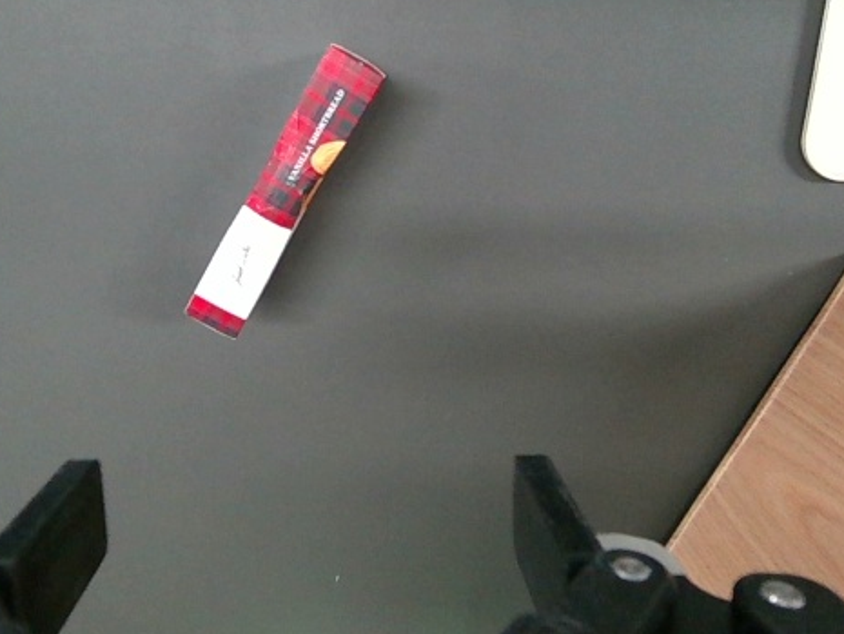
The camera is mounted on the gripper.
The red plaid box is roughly 3.7 cm across.
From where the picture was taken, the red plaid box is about 46.9 cm away.
